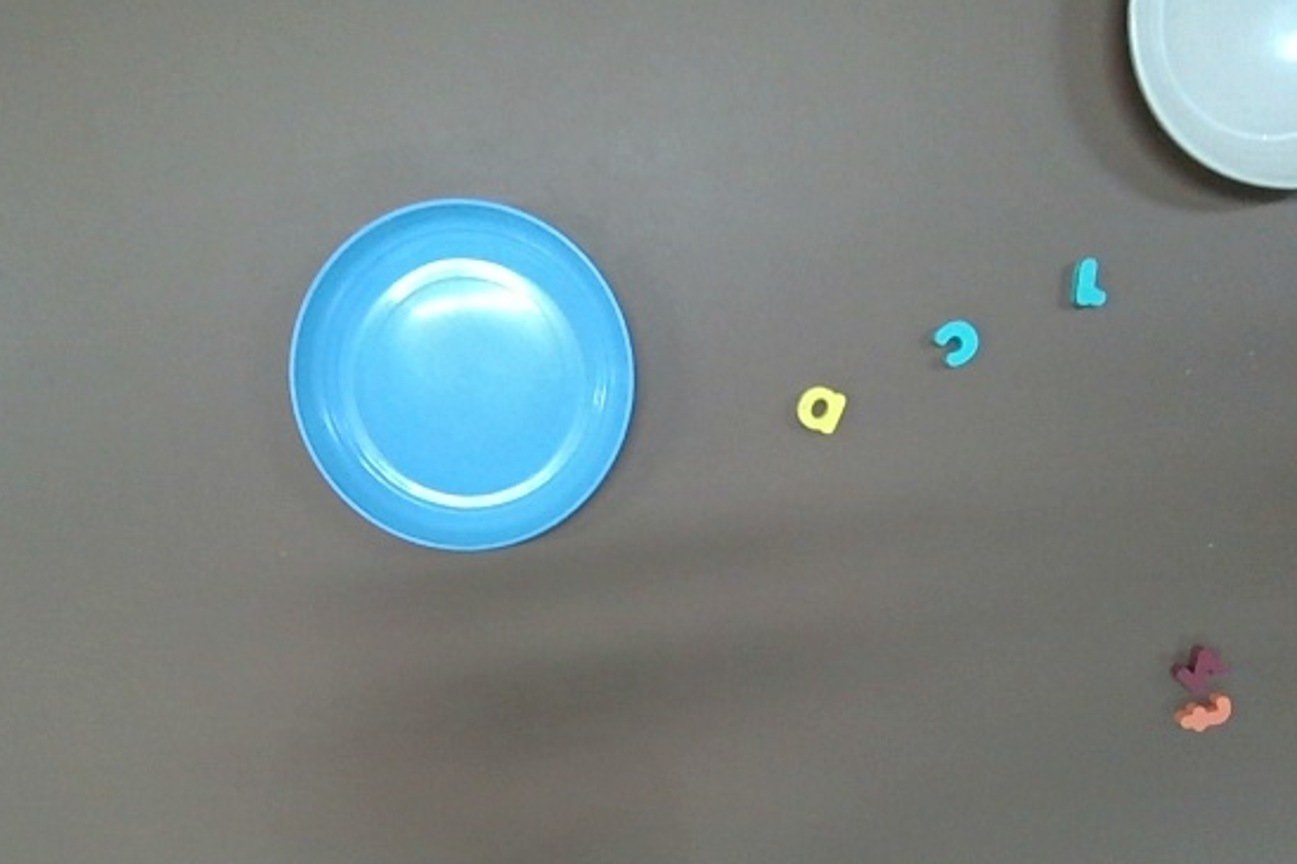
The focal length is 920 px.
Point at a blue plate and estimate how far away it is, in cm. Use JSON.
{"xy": [462, 358], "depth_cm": 53.6}
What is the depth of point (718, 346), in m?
0.537
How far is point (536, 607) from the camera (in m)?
0.577
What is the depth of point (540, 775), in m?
0.603
